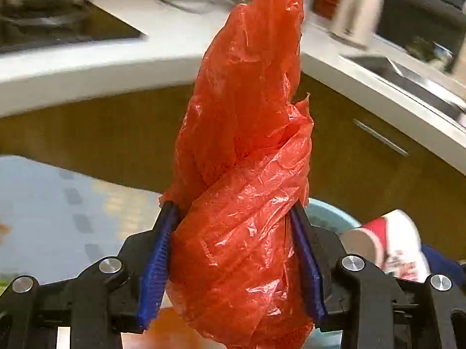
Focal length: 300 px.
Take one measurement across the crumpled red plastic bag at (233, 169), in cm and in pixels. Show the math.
True size ≈ 5.5 cm
Endpoints: (173, 170), (310, 169)
Apparent size = √((310 - 173)² + (170 - 169)²) = 137 px
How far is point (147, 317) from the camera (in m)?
0.065
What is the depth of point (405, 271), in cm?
18.1
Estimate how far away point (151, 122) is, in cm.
53.2
